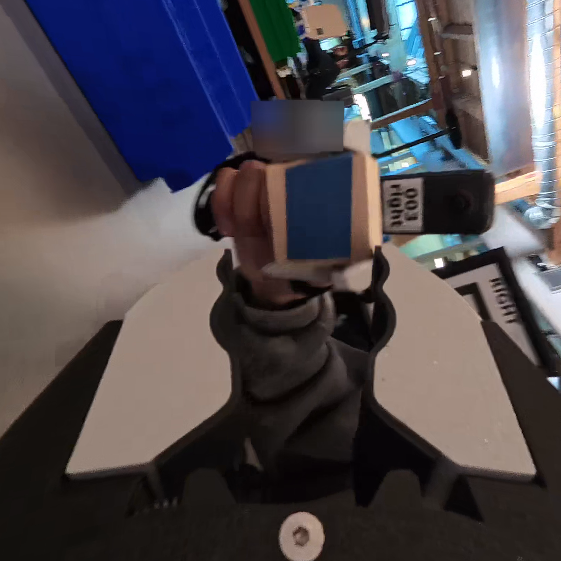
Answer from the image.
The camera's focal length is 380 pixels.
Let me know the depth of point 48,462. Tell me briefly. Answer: From where the picture was taken, point 48,462 is about 65 mm away.
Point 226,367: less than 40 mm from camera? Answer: no
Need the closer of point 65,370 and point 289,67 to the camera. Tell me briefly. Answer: Of point 289,67 and point 65,370, the one nearer the lens is point 65,370.
